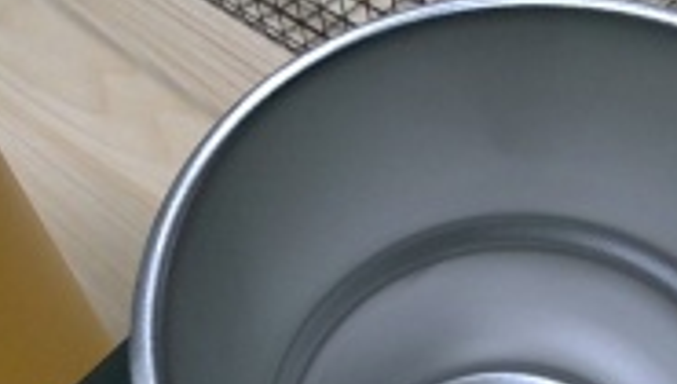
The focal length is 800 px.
Pixel (184,38) — depth in centimetres?
Answer: 35.2
I'm wondering how far pixel (239,268) is from pixel (181,27). Answer in centimetres.
Answer: 29.4
Pixel (96,349) or the steel cup located at (561,378): which one is farther away from the camera?
Answer: pixel (96,349)
